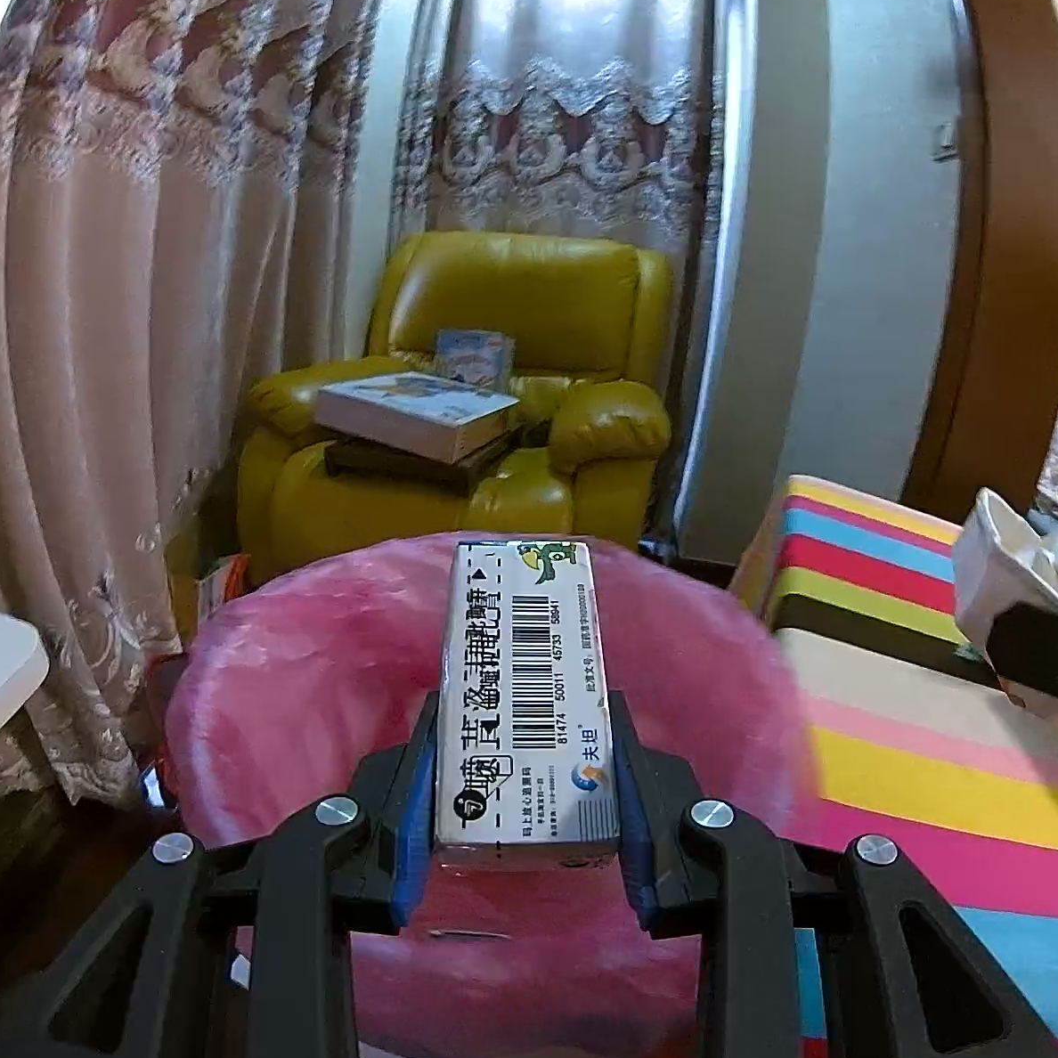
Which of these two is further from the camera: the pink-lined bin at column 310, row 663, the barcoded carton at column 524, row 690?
the pink-lined bin
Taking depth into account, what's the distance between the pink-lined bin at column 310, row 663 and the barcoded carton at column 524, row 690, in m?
0.176m
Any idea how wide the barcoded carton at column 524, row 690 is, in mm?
34mm
